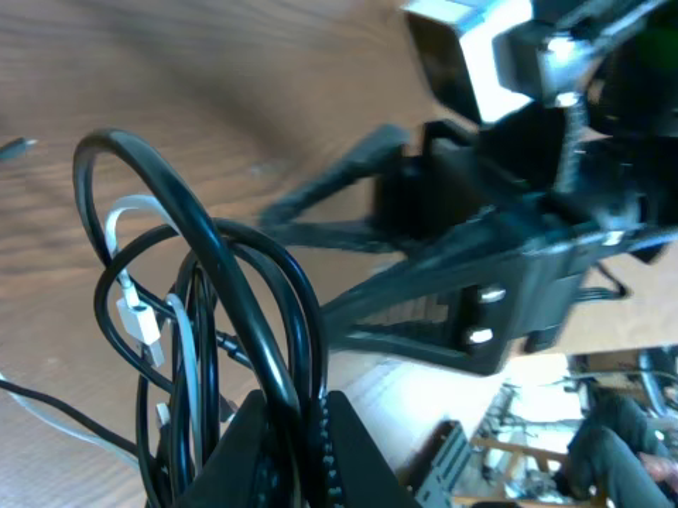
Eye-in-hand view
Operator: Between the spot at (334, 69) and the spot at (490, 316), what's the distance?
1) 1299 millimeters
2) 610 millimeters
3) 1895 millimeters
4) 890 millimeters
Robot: 2
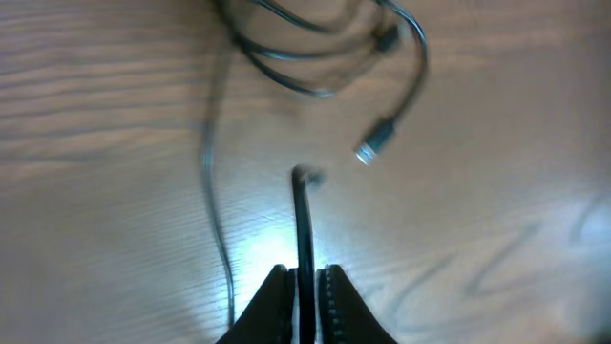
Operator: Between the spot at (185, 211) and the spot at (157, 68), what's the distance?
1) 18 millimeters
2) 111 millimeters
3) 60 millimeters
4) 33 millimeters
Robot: 2
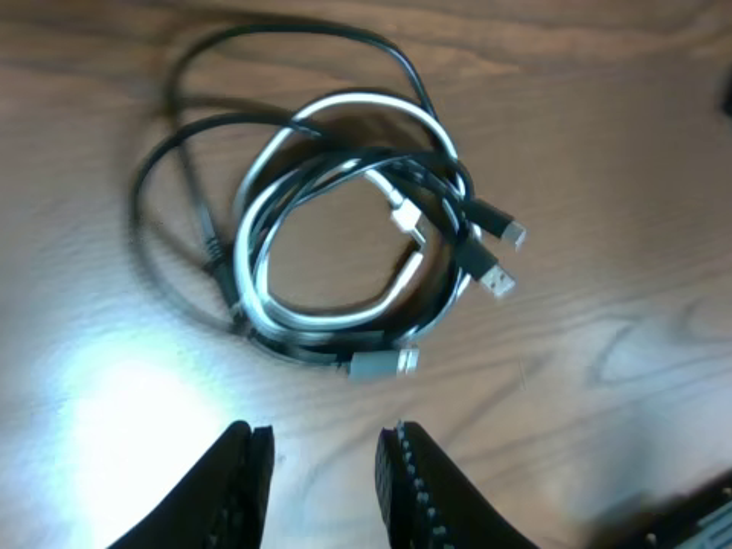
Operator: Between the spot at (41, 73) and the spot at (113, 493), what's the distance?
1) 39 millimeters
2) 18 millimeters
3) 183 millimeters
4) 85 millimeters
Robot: 3
